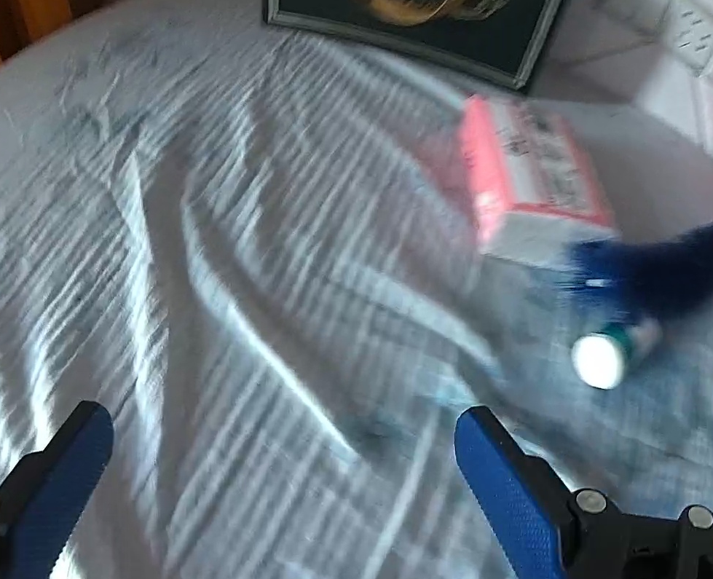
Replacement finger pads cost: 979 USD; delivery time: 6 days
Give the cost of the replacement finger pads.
The replacement finger pads cost 979 USD.
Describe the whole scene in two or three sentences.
A wrinkled, pale grey-blue cloth covers a surface, with a pink-and-white box and a small cylindrical item with a white end lying on the right. A blurry dark blue object reaches in from the right edge, and part of a dark-framed item is visible at the top. Two blue-padded gripper fingers show at the bottom of the view.
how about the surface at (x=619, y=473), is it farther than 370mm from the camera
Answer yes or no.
no
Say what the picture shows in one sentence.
A gripper with blue-padded fingers is held over a rumpled light cloth on which a pink-and-white box, a small cylinder and a blurry dark blue object can be seen.
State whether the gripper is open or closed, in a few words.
The gripper is open.
